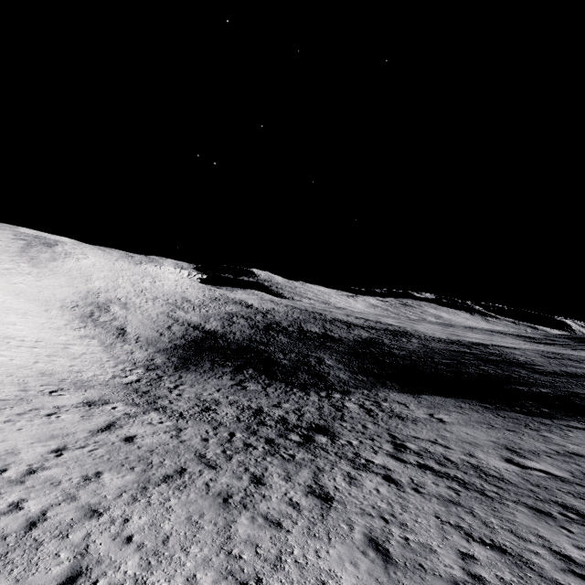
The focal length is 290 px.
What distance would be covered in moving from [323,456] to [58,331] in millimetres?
42865

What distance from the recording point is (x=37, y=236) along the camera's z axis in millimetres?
72312

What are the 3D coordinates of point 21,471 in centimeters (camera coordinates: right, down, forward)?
(-772, 509, 833)

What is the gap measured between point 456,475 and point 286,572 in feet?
28.8

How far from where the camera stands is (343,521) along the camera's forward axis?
7422 mm

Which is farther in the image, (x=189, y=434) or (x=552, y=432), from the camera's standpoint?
(x=552, y=432)

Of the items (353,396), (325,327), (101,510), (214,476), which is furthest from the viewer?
(325,327)

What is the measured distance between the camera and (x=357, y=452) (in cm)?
1333

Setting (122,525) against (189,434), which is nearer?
(122,525)

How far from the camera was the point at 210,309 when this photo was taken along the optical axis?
7219 cm

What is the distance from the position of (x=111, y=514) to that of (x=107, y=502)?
0.65 metres

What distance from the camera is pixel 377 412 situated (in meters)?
22.0

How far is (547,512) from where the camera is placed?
341 inches

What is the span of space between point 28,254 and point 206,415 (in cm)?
6397

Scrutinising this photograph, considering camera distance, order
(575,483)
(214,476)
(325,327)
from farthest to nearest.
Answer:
(325,327) > (575,483) > (214,476)

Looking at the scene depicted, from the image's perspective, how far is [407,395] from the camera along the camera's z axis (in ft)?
93.5

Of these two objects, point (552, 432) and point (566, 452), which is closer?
point (566, 452)

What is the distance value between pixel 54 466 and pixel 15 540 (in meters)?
4.15

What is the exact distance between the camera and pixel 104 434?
12.8 m

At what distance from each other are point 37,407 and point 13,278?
1841 inches

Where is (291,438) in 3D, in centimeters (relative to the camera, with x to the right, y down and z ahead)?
(-7, 752, 1509)

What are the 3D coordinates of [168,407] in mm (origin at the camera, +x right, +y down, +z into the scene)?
(-8535, 7905, 20156)

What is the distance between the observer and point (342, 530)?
700 cm
